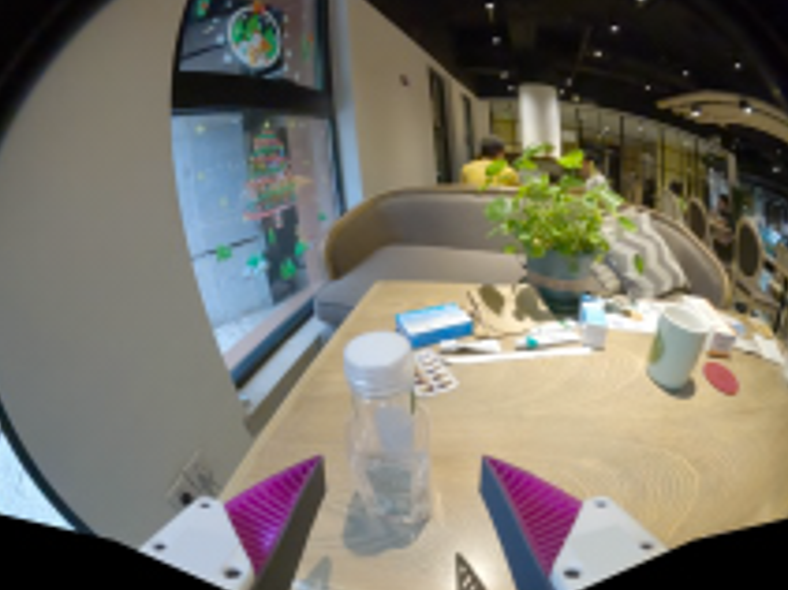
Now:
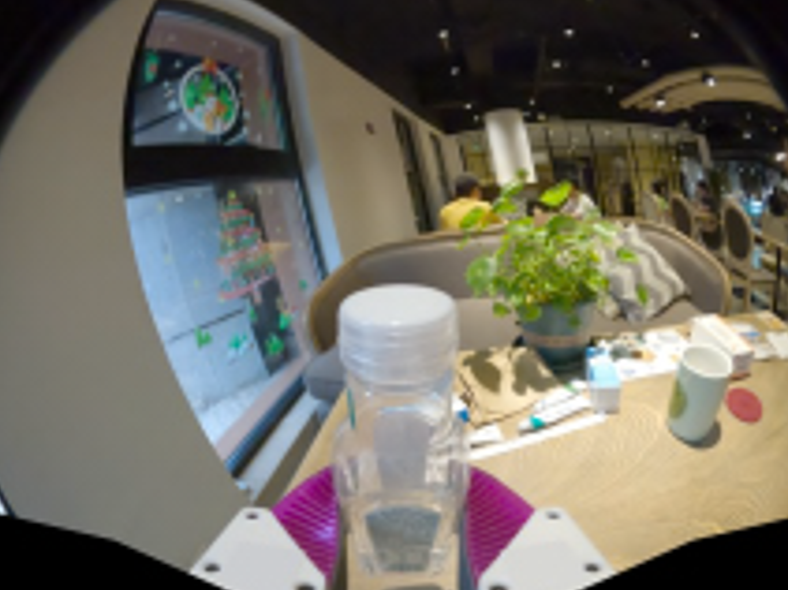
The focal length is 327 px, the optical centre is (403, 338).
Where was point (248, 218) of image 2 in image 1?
[278, 148]
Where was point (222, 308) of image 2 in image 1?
[244, 230]
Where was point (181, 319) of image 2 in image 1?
[208, 237]
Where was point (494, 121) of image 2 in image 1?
[528, 93]
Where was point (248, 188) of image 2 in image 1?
[281, 121]
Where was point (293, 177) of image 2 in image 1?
[325, 116]
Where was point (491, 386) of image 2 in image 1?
[494, 308]
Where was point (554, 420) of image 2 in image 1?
[546, 343]
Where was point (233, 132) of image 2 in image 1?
[273, 68]
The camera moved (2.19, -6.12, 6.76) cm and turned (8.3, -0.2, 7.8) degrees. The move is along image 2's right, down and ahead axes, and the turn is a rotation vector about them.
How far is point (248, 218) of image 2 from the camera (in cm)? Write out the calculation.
In image 1: (278, 148)
Lens distortion: too large to triangulate
Estimated depth ≈ 119.4 cm
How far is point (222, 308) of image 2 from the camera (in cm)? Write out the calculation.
In image 1: (244, 230)
Lens distortion: too large to triangulate
Estimated depth ≈ 103.6 cm
